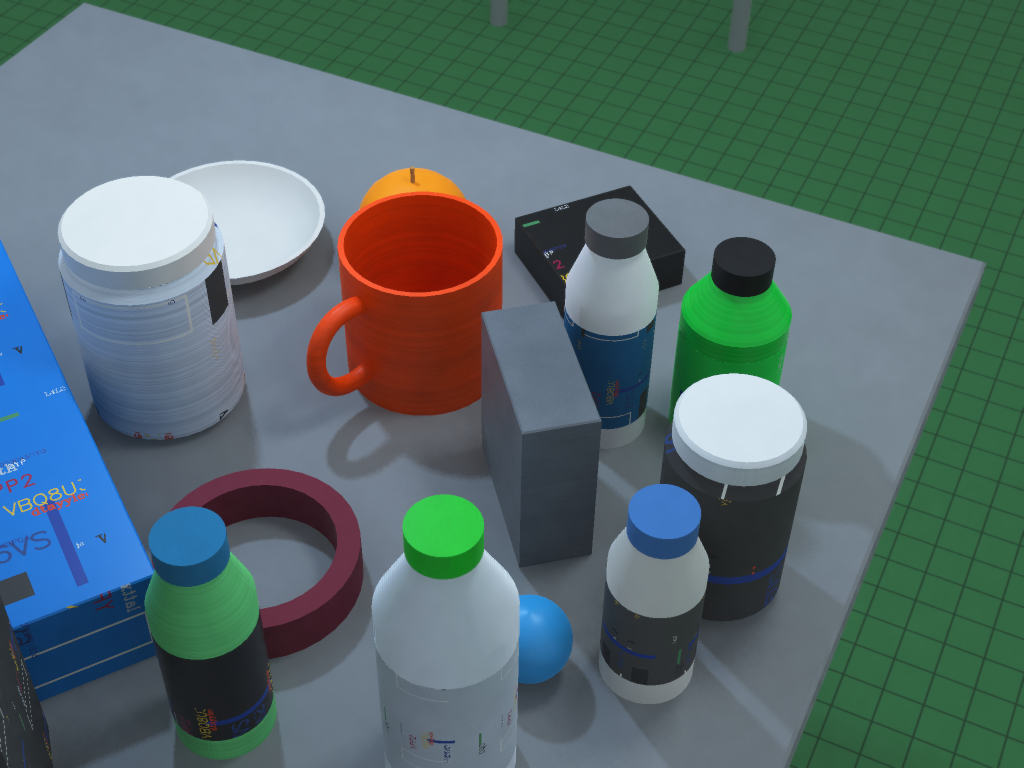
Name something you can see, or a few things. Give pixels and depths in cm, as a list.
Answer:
- box (539,433): 67.6 cm
- bottle (654,597): 63.2 cm

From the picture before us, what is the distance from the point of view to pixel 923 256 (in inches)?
35.99

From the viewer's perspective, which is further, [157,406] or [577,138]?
[577,138]

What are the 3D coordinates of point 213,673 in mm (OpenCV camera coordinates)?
(-122, 118, 619)

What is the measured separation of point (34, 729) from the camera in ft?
2.045

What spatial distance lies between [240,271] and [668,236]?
0.251 meters

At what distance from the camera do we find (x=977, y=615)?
62.89 inches

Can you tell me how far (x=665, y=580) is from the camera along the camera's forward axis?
629 mm

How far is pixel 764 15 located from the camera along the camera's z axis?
2.448m

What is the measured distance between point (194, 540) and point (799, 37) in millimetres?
1998

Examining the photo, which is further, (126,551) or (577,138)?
(577,138)

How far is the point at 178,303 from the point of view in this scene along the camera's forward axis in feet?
2.408

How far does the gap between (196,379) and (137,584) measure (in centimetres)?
14.0

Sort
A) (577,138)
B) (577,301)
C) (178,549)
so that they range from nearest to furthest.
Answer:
(178,549)
(577,301)
(577,138)

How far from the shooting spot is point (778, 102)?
89.44 inches

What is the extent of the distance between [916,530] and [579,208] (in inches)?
36.21

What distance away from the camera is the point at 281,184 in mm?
929

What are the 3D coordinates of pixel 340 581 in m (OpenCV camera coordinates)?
(-0.080, 0.092, 0.704)
